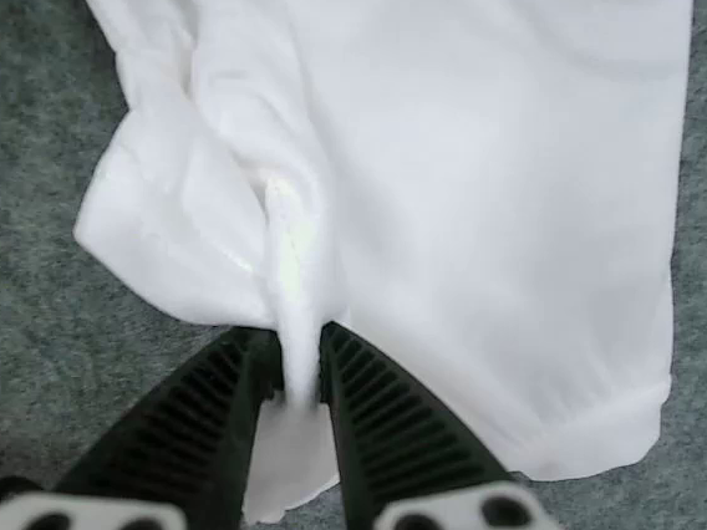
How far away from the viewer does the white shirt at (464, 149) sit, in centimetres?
15.7

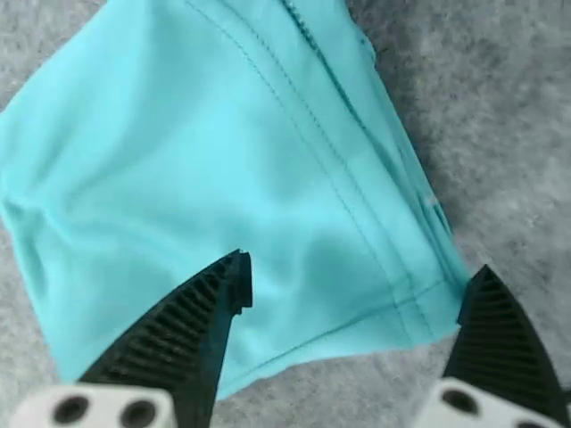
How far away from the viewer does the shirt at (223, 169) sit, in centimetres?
14.4

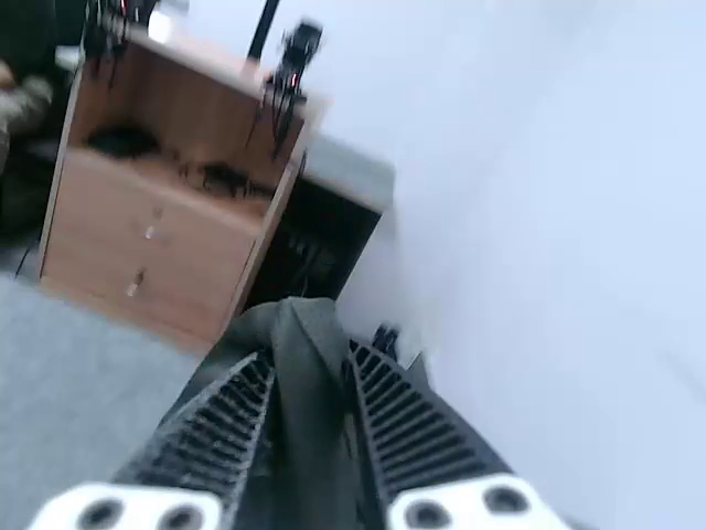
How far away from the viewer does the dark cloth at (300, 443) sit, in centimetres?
11.0

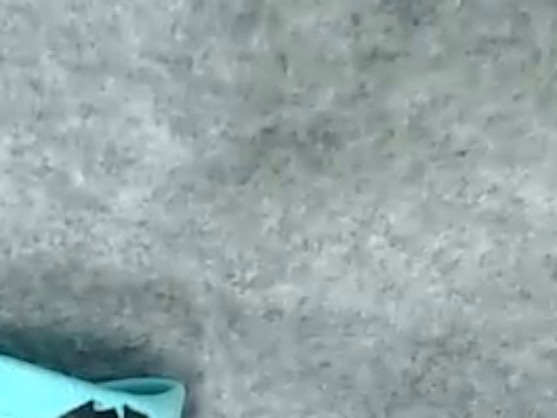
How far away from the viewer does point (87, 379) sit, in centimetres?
15.6

